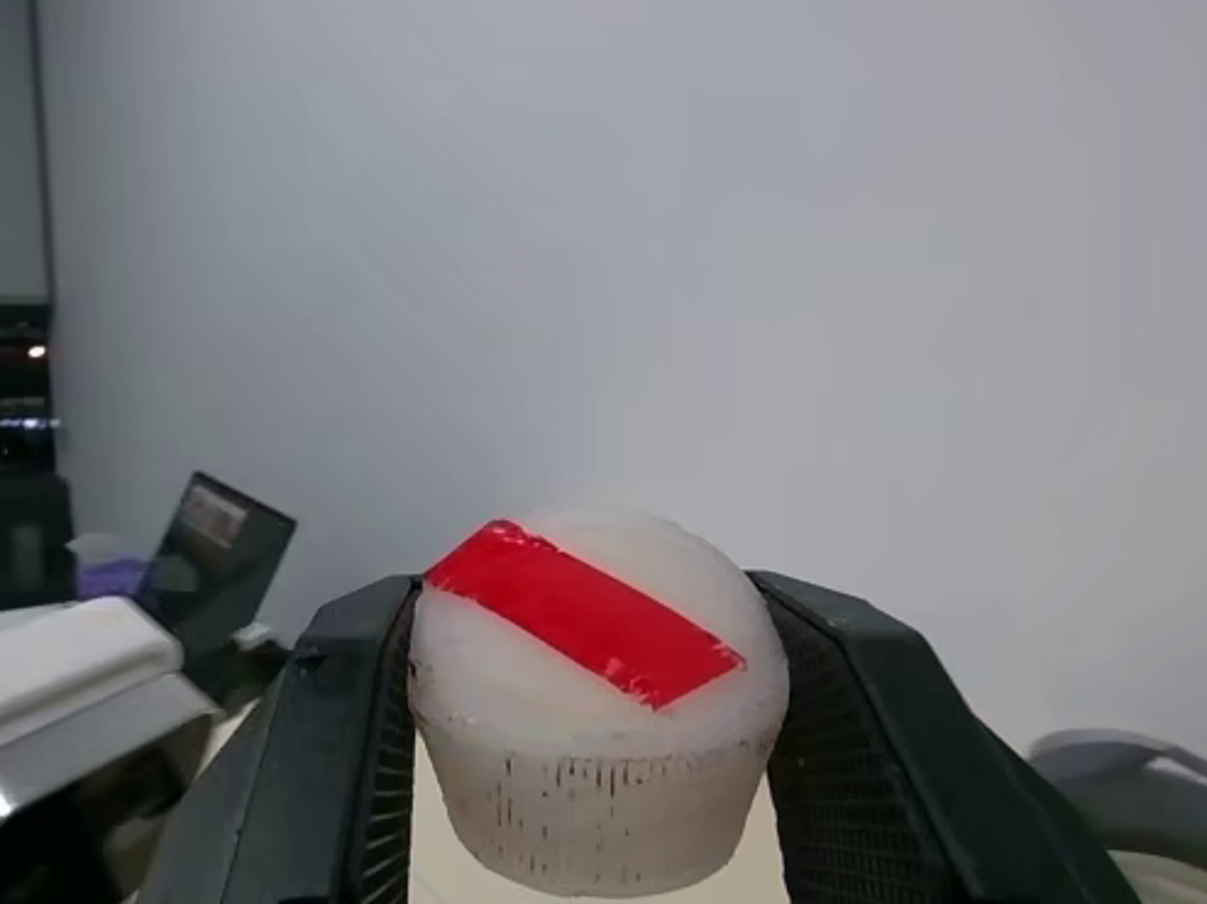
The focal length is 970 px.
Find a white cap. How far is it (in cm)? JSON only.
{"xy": [597, 695], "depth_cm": 7.8}
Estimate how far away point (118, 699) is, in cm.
13.0
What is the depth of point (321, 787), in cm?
6.4
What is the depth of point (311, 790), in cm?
6.4
